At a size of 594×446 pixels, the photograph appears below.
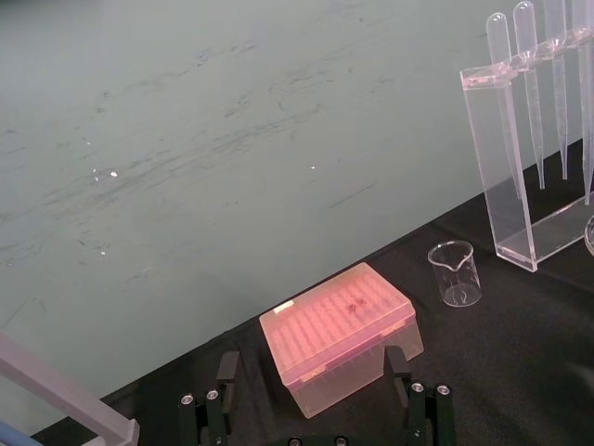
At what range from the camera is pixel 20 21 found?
49.4cm

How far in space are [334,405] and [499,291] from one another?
179mm

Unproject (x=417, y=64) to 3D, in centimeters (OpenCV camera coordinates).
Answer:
(21.8, -29.5, 68.2)

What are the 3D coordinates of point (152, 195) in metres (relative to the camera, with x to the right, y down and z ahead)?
(-0.245, -0.046, 0.611)

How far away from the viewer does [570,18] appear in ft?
0.97

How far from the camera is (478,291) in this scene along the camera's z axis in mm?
335

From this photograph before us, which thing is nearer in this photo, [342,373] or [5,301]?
[342,373]

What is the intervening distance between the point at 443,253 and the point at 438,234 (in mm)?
138

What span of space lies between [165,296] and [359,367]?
0.48 m

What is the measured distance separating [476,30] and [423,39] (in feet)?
0.39

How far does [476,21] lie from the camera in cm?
69.2

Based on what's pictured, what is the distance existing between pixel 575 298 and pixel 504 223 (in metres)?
0.09

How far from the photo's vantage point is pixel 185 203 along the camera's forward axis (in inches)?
24.81

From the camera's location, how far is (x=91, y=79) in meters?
0.54

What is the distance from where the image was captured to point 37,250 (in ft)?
1.92

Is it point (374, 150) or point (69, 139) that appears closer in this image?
point (69, 139)

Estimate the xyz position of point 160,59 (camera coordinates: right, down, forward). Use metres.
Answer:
(-0.213, -0.249, 0.555)

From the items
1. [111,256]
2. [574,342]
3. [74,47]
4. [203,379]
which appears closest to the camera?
[574,342]

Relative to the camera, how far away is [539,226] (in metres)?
0.35

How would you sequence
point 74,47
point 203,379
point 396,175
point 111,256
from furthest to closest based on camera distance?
1. point 396,175
2. point 111,256
3. point 74,47
4. point 203,379

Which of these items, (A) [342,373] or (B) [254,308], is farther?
(B) [254,308]

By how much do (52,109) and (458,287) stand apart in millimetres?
589

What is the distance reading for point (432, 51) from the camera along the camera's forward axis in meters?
0.68
